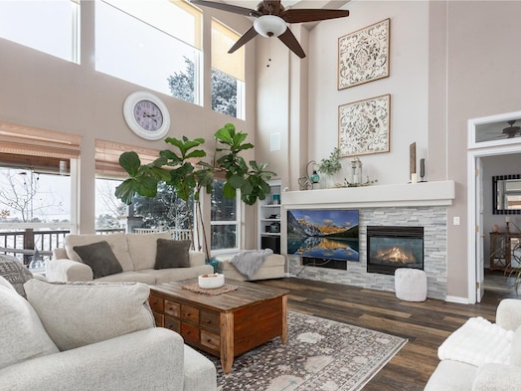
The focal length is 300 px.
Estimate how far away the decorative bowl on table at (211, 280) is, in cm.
276.4
